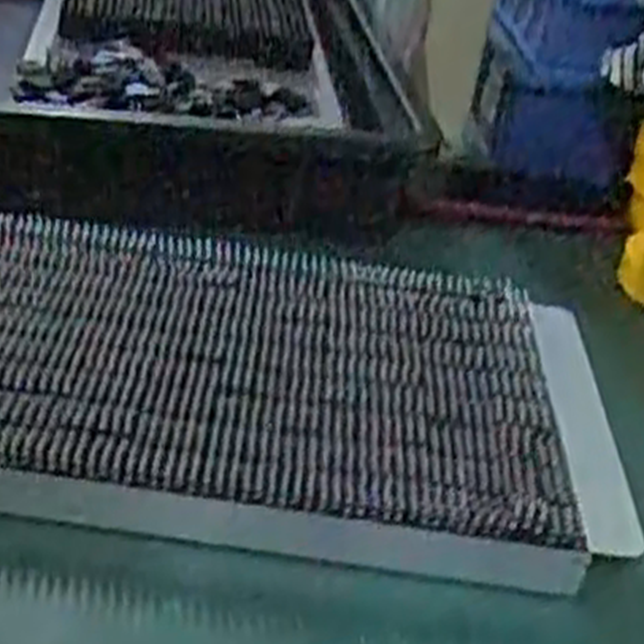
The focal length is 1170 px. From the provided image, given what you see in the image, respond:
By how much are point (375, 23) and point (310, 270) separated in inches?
15.53

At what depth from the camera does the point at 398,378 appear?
0.59 m

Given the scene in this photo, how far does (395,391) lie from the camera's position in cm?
57.9

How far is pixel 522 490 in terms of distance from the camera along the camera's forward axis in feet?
1.70

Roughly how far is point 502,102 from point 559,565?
610mm

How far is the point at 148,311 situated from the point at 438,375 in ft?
0.50

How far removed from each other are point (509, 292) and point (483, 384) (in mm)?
97

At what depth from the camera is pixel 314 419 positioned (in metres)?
0.55

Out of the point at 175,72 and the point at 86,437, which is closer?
the point at 86,437

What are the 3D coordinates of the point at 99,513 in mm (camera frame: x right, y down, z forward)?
(-96, 82, 493)

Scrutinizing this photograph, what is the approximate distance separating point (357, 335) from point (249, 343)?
0.203ft

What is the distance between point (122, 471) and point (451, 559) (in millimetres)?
144

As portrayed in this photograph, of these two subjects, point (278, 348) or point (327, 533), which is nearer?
point (327, 533)

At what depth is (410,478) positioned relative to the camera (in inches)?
20.41

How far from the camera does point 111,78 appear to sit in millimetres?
897

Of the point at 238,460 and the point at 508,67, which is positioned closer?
the point at 238,460

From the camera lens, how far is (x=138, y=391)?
1.757 ft

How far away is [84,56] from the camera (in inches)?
35.45

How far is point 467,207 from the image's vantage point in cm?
85.9

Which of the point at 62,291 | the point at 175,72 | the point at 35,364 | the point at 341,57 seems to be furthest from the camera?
the point at 341,57

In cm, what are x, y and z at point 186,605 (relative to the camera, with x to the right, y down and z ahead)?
(-5.7, 11.9, 48.0)

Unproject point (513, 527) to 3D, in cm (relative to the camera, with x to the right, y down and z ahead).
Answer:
(8.0, 8.7, 49.5)

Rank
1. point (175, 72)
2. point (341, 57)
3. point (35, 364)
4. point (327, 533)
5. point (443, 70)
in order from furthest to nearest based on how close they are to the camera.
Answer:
point (443, 70) > point (341, 57) > point (175, 72) > point (35, 364) > point (327, 533)
